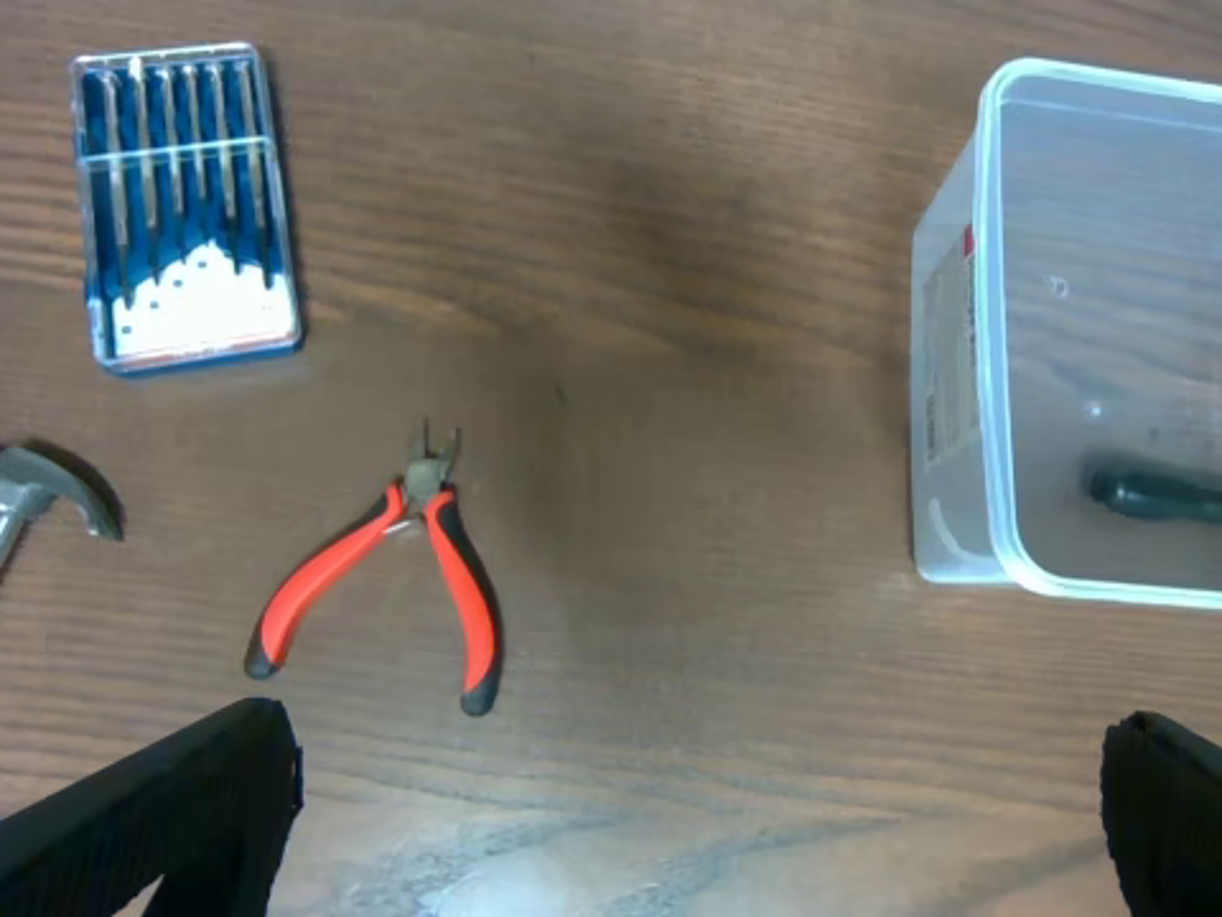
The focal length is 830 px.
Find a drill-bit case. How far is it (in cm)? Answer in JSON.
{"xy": [184, 220], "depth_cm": 32.3}
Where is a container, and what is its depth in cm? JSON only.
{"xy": [1215, 253], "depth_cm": 38.8}
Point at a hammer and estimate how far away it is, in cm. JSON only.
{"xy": [21, 480], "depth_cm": 28.8}
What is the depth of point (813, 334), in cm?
35.5
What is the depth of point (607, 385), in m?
0.337
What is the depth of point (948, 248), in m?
0.309
